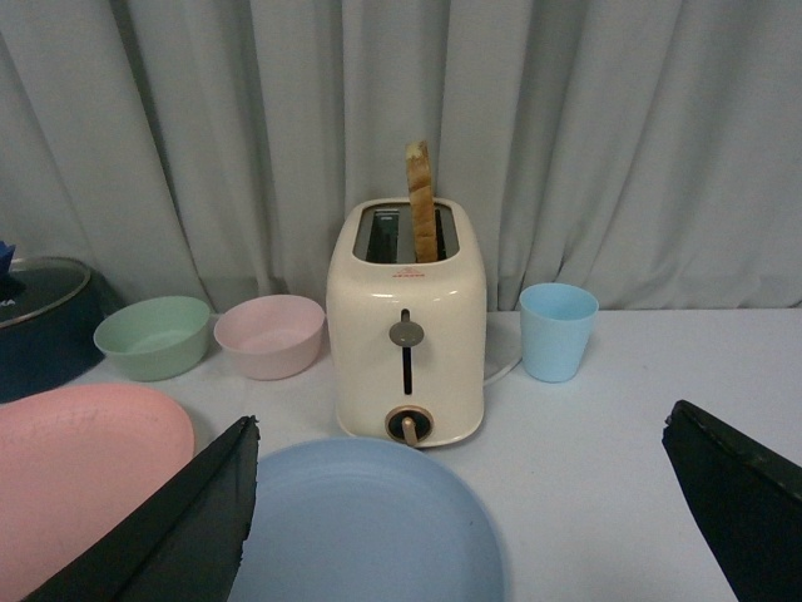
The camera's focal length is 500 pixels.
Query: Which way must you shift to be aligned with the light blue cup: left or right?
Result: Right.
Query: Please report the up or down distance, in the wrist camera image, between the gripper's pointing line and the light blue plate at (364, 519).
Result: 25.2 cm down.
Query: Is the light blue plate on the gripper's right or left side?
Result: Left.
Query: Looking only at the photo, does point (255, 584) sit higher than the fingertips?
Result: No.
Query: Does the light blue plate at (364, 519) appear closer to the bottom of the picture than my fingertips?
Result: Yes.
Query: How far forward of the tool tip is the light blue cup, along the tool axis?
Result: Approx. 32.3 cm.
